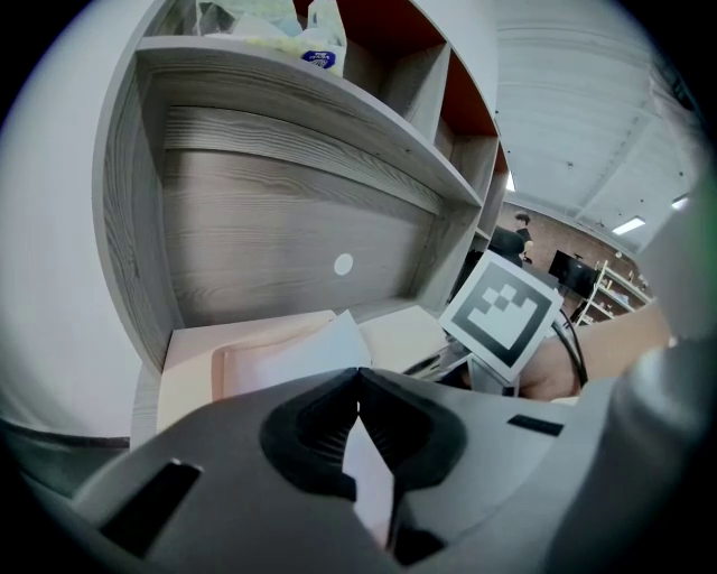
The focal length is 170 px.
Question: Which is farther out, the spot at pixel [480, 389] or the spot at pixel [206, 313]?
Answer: The spot at pixel [206, 313].

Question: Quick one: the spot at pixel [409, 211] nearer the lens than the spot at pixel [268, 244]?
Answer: No.

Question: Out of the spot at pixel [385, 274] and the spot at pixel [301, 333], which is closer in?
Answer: The spot at pixel [301, 333].

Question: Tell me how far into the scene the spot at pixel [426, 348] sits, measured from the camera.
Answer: ~335 millimeters.

